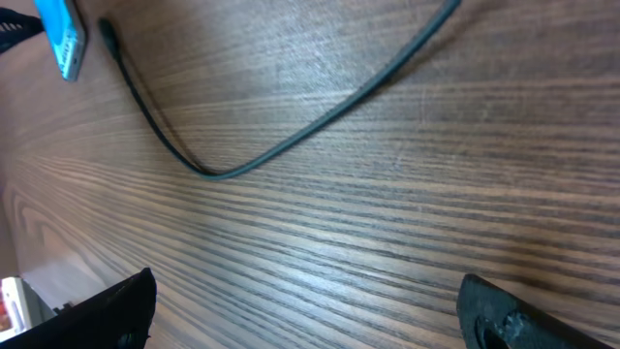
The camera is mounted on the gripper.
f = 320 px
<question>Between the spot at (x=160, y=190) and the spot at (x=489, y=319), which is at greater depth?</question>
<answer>Of the spot at (x=160, y=190) and the spot at (x=489, y=319), the one farther from the camera is the spot at (x=160, y=190).</answer>
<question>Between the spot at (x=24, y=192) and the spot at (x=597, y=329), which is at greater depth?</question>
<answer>Of the spot at (x=24, y=192) and the spot at (x=597, y=329), the one farther from the camera is the spot at (x=24, y=192).</answer>
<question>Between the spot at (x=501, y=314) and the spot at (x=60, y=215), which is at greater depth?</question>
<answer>Of the spot at (x=501, y=314) and the spot at (x=60, y=215), the one farther from the camera is the spot at (x=60, y=215).</answer>
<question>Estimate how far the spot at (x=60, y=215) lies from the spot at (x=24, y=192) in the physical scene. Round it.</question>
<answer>The straight-line distance between the spot at (x=24, y=192) and the spot at (x=60, y=215) is 0.20 meters.</answer>
